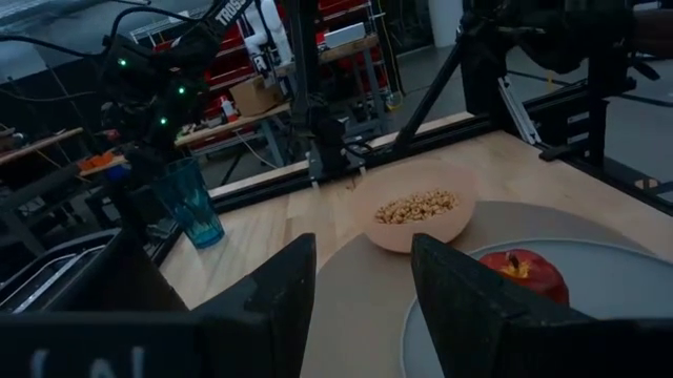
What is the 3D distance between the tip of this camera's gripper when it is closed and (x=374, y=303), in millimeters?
304

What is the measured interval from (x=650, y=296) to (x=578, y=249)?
7.3 cm

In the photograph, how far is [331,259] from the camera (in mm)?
490

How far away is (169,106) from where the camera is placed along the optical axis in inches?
20.88

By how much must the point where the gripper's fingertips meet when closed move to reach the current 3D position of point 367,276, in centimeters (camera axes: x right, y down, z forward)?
(2.7, 8.9, 32.6)

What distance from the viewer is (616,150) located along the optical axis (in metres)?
2.107

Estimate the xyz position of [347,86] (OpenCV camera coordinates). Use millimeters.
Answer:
(90, -1080, 3475)

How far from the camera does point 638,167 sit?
1897 mm

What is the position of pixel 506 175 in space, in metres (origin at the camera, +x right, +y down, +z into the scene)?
(0.273, -0.027, 0.553)

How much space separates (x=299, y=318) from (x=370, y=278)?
0.364m

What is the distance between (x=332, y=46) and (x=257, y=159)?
5.215ft

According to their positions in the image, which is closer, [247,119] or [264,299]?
[264,299]

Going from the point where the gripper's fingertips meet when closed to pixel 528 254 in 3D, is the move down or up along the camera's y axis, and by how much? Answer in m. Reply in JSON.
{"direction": "down", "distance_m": 0.031}

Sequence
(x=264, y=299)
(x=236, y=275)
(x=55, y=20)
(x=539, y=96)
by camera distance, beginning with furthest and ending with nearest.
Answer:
1. (x=55, y=20)
2. (x=539, y=96)
3. (x=236, y=275)
4. (x=264, y=299)

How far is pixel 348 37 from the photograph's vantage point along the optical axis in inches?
100.38

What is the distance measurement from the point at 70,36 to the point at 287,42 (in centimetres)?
376.7

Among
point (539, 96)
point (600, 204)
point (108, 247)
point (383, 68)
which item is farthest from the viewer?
point (383, 68)

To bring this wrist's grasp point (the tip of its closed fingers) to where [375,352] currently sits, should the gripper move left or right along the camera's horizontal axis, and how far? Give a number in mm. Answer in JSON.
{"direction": "right", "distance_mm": 27}

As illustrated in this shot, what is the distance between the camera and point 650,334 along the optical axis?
3.5 centimetres

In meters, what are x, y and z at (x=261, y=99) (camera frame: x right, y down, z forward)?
(-0.603, -0.726, 2.651)

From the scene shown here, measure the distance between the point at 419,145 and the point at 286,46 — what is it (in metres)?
2.097

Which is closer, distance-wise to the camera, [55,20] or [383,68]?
[383,68]

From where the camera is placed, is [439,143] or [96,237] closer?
[96,237]

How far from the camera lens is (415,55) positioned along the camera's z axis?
5.425 m

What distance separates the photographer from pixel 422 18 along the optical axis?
510.4 cm

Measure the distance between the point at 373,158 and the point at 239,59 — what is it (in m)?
3.326

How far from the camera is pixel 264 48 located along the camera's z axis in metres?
2.507
